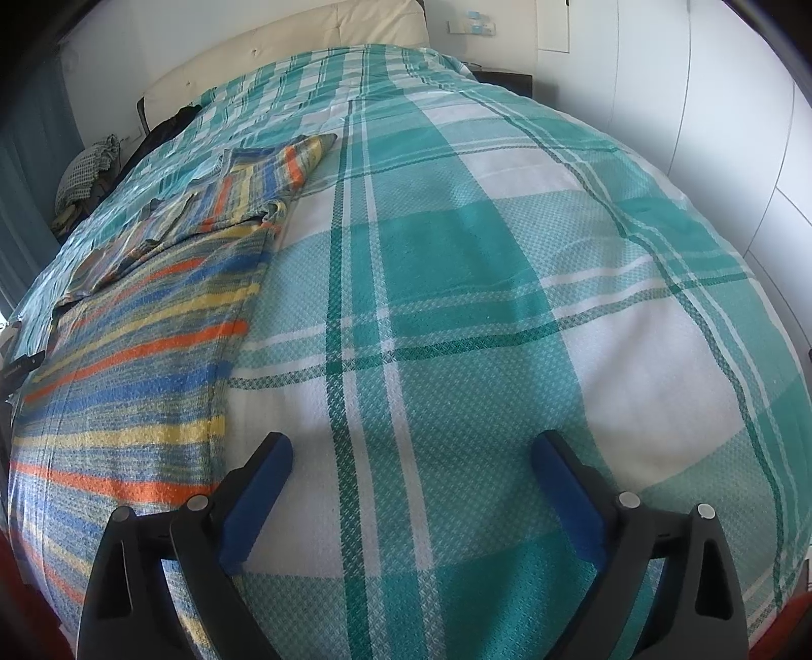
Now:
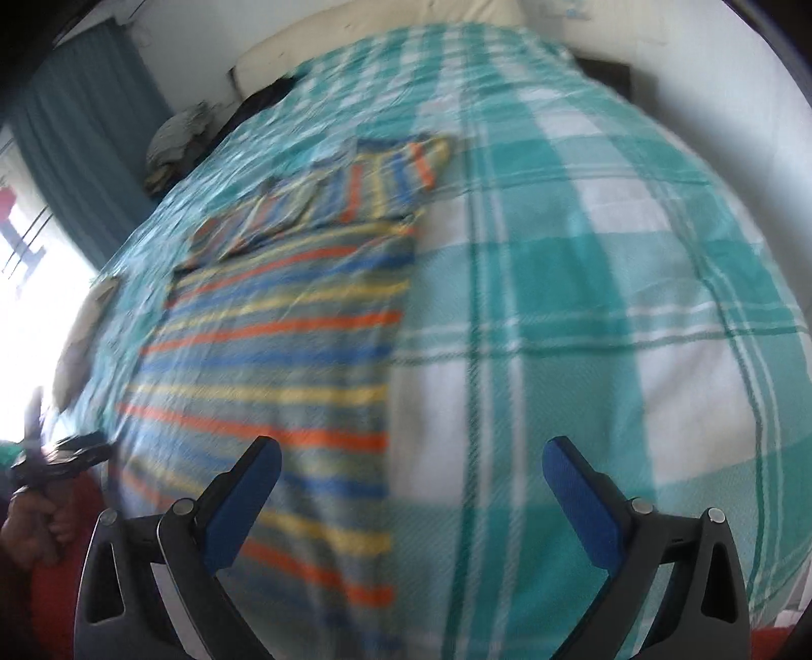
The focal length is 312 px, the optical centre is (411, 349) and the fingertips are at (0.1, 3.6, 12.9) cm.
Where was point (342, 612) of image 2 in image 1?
out of view
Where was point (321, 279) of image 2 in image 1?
[169, 295]
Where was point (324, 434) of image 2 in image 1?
[156, 486]
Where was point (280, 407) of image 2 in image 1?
[118, 455]
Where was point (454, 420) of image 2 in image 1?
[313, 458]
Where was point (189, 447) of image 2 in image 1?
[55, 505]
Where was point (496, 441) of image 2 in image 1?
[378, 484]
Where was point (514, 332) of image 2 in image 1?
[387, 327]
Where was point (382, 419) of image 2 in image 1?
[218, 461]
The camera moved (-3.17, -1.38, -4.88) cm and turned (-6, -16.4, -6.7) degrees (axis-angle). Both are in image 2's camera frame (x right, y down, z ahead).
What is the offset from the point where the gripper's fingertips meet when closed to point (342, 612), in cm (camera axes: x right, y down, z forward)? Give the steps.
Same point in image 1: out of view, so can't triangulate
Depth ≈ 11.8 cm
Right of the camera ≈ -3.6 cm
Down from the camera ≈ 13.9 cm
Offset = (right, down, depth) - fingertips = (-3.6, 13.9, 11.8) - (0.1, 3.6, 12.9) = (-3.7, 10.3, -1.1) cm
Between the fingers? no
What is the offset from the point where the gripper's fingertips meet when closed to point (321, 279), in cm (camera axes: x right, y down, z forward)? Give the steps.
Same point in image 1: (169, 295)
Lens distortion: too large to triangulate
Depth ≈ 24.3 cm
Right of the camera ≈ -7.3 cm
Down from the camera ≈ -5.7 cm
Offset = (right, down, depth) - fingertips = (-7.3, -5.7, 24.3) - (0.1, 3.6, 12.9) = (-7.4, -9.3, 11.4) cm
Between the fingers? no
